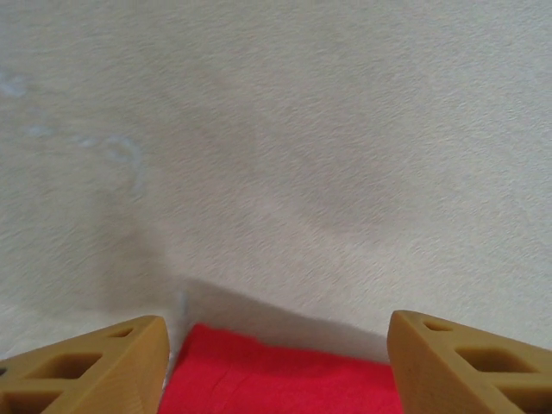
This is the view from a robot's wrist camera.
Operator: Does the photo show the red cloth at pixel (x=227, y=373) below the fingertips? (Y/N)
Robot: Y.
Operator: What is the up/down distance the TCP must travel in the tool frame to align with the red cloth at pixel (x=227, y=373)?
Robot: Down by 0.024 meters.
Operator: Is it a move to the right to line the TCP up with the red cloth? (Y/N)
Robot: N.
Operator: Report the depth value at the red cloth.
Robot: ~0.108 meters.
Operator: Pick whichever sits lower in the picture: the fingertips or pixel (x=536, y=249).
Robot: The fingertips.
